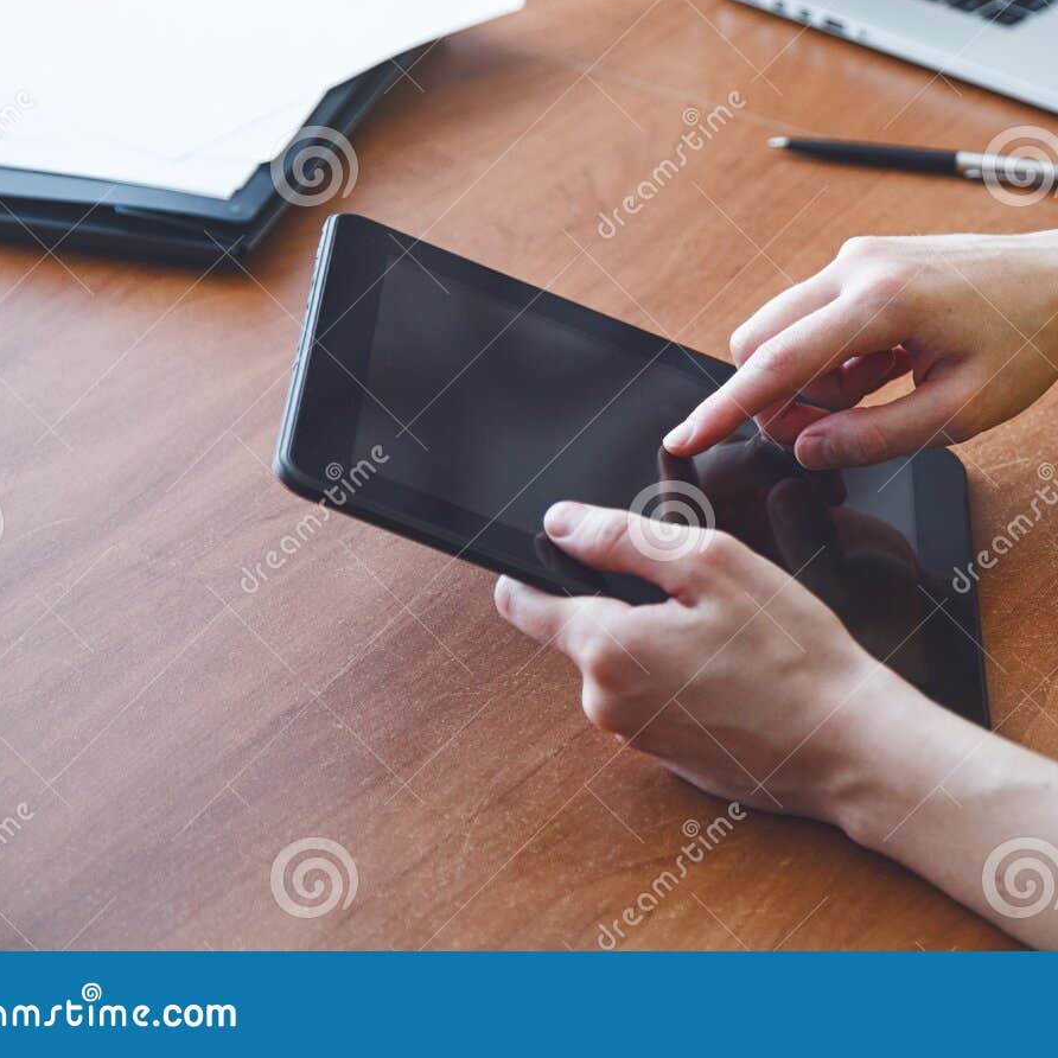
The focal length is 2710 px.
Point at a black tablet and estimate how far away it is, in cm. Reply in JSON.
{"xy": [590, 426], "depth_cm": 96.3}
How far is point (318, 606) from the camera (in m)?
0.968
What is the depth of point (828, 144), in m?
1.167
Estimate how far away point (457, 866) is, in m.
0.888
